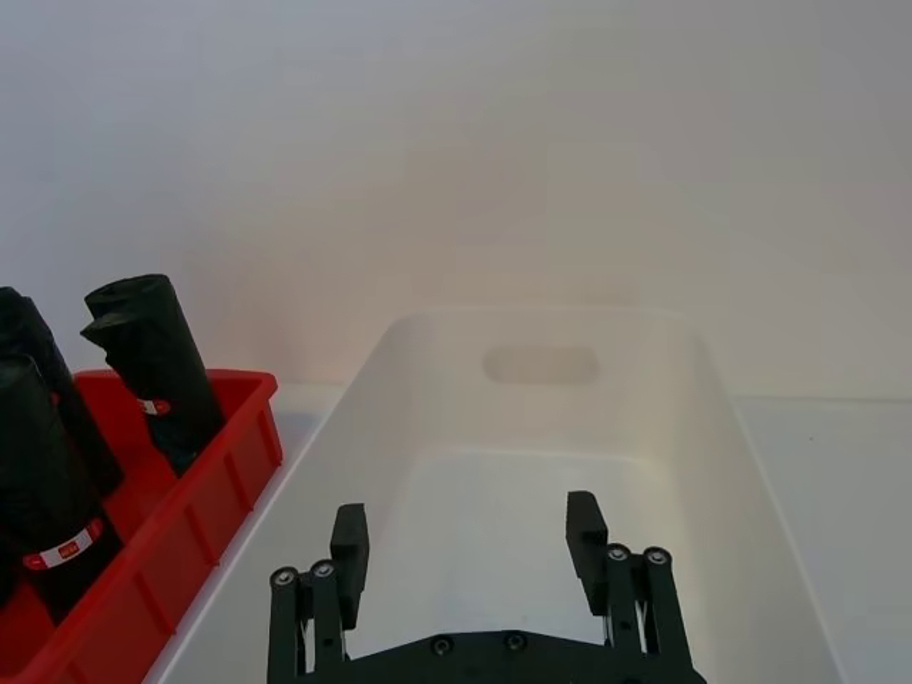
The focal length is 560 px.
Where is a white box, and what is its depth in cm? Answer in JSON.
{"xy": [479, 413], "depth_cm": 40.3}
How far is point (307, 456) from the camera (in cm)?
25.7
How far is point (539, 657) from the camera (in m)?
0.108
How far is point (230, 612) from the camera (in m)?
0.199
